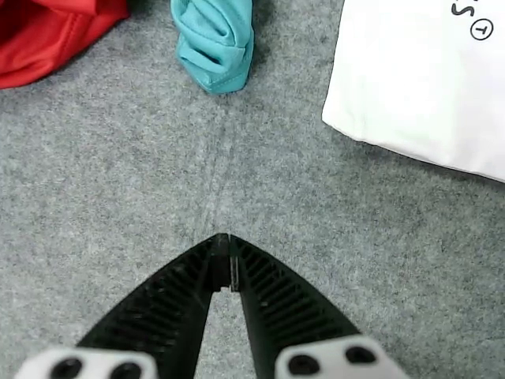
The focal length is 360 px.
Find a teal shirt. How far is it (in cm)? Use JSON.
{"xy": [214, 40], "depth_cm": 17.8}
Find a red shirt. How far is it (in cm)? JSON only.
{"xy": [55, 31], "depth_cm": 21.3}
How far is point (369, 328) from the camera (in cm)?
22.3
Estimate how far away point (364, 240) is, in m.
0.220
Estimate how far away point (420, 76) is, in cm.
20.3
